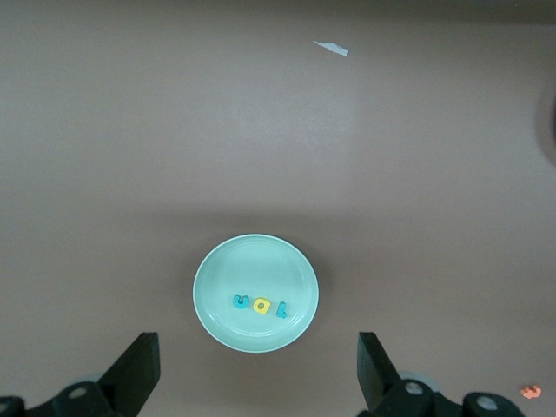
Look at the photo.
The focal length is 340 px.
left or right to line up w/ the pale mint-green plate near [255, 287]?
Left.
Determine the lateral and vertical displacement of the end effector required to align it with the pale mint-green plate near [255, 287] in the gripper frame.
Left 0.031 meters and down 0.094 meters.
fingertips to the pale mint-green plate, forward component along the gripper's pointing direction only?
About 0.380 meters.
